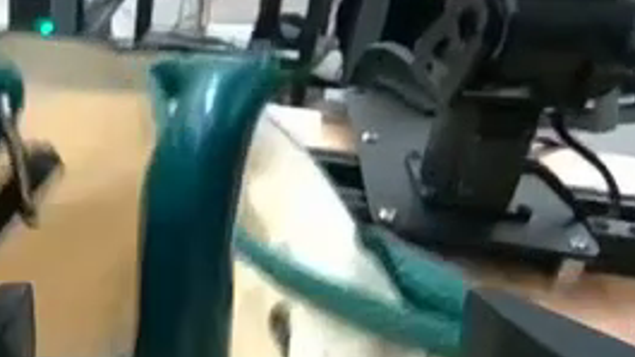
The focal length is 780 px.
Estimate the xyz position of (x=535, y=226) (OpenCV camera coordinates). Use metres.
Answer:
(0.121, 0.028, 0.468)

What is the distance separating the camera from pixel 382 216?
1.458ft

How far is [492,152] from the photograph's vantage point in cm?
45.2

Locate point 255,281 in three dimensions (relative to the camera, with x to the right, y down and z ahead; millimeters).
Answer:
(-12, 20, 148)

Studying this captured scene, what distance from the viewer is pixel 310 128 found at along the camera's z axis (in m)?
0.58

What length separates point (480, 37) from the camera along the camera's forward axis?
412mm

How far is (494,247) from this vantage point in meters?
0.45

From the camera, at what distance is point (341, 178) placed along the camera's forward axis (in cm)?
50.1

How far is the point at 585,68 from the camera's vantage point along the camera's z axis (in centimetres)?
42.8

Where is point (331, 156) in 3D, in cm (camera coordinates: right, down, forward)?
(0.7, -1.4, 51.1)

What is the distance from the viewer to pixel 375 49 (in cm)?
63.2

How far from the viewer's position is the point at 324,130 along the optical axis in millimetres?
579
